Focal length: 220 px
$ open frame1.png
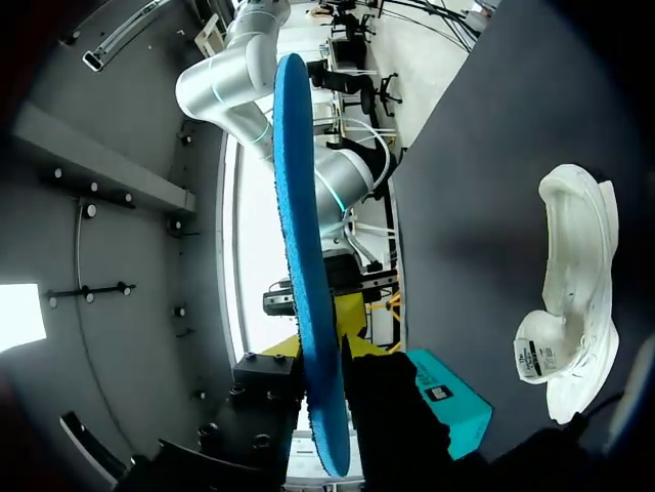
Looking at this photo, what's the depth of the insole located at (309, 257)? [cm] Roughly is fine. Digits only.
9

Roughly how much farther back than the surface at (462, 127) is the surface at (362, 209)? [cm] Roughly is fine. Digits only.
276

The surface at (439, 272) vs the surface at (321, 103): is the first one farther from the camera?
No.

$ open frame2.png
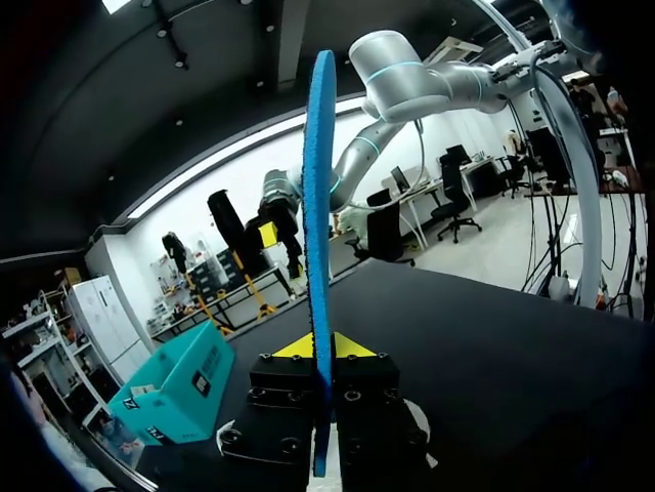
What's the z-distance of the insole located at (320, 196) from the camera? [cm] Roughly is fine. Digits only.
7

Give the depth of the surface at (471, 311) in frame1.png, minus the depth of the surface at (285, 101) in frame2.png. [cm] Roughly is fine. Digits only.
-228

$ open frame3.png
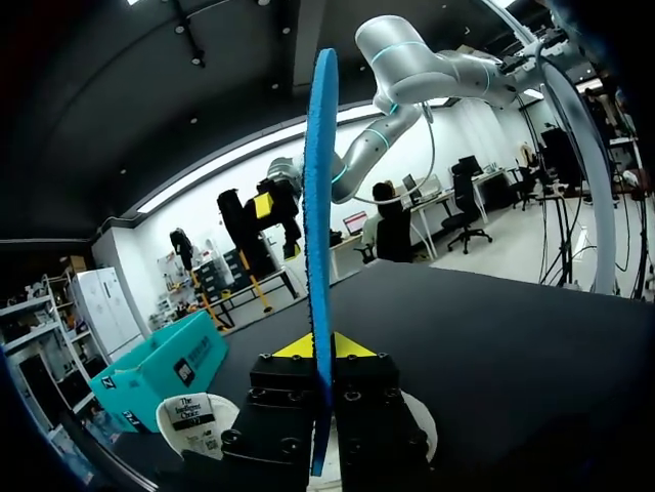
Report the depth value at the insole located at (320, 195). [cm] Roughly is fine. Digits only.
7

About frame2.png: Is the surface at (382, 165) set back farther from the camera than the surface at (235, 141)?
Yes.

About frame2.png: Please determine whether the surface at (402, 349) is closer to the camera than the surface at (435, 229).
Yes.

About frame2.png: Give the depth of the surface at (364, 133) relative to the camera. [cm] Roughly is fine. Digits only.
60

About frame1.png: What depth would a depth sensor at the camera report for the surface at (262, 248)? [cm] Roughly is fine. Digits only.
323

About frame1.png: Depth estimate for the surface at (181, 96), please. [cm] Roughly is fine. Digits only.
24

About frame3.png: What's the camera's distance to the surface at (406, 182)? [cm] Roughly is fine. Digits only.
305

